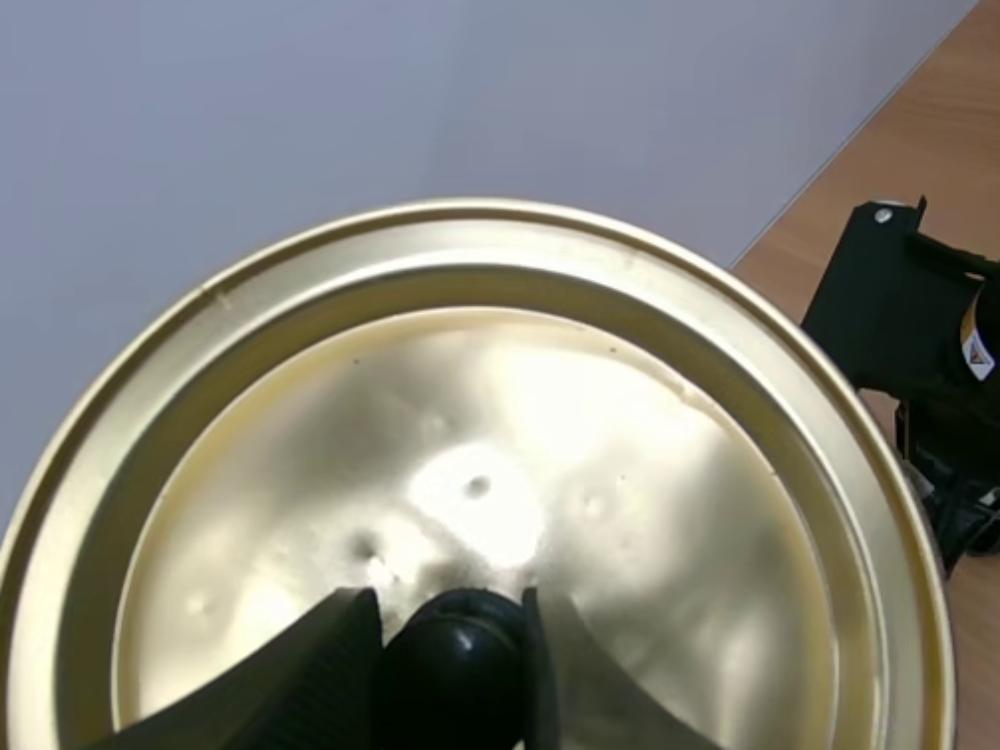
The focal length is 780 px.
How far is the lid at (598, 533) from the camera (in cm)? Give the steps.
Real span ≈ 16.0 cm
Opposite edges: (38, 466), (938, 574)
Span in the image = √((938 − 38)² + (574 − 466)²) = 906 px
Distance = focal length × real span ÷ span in the image = 780 × 16.0 ÷ 906 = 13.8 cm
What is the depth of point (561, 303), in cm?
15.1
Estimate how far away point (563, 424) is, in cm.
14.9
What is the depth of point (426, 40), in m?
0.311
